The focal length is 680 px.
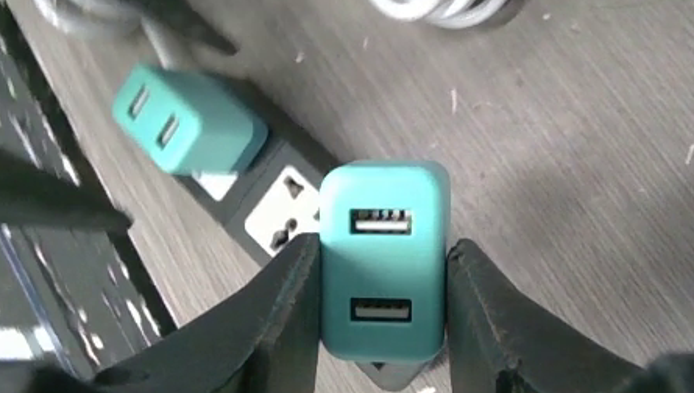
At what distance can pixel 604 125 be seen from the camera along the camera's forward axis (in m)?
0.26

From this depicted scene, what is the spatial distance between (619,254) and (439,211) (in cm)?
15.2

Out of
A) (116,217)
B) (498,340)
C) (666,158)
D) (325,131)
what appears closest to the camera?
(498,340)

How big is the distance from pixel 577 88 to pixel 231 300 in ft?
0.65

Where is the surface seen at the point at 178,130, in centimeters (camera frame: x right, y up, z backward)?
(-5.9, 2.4, -24.4)

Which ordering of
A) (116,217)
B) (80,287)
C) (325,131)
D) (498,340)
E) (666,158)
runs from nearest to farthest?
1. (498,340)
2. (666,158)
3. (116,217)
4. (325,131)
5. (80,287)

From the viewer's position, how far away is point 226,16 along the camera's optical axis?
0.33m

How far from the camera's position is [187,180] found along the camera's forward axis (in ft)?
0.98

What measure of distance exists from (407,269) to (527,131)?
153 mm

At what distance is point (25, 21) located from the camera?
0.38 meters

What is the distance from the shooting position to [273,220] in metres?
0.28

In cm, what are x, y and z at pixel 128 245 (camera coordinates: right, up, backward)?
(-11.1, -2.5, -35.6)

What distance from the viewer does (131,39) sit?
13.75 inches

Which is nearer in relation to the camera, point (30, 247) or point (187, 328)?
point (187, 328)

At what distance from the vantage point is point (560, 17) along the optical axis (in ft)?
0.86

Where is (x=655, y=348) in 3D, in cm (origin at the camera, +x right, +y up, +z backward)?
(11.8, -5.8, -25.1)

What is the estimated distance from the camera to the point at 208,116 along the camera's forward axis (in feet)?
0.81

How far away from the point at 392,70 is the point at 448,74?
0.084 feet

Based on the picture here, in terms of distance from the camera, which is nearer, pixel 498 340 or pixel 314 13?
pixel 498 340

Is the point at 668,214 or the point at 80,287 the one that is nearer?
the point at 668,214

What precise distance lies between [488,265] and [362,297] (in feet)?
0.09

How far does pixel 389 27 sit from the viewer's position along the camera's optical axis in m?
0.29

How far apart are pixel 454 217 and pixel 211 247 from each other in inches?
4.80
